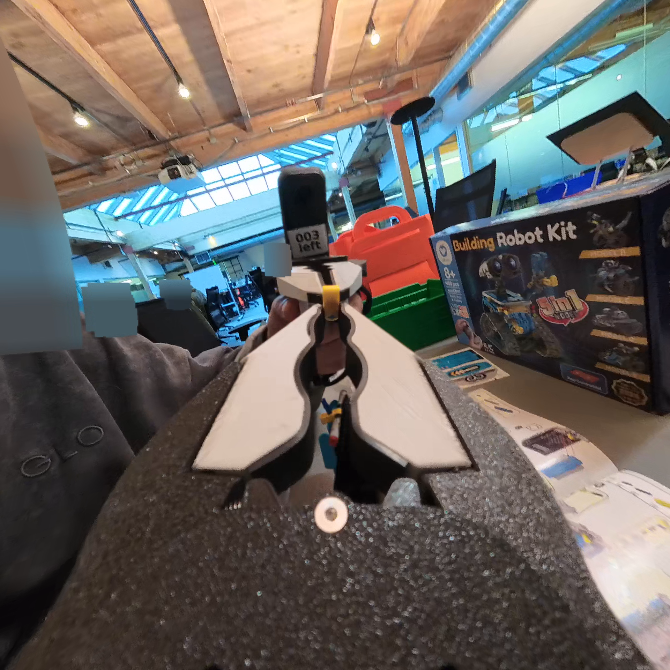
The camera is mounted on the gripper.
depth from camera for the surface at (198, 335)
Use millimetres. 1541 millimetres.
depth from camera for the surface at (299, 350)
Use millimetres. 100 millimetres.
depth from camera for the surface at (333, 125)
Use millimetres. 4716 millimetres.
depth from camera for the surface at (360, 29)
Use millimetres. 3606 millimetres.
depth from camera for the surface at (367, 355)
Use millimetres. 98 millimetres.
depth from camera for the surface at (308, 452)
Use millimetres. 76 millimetres.
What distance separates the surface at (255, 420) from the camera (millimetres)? 74 millimetres.
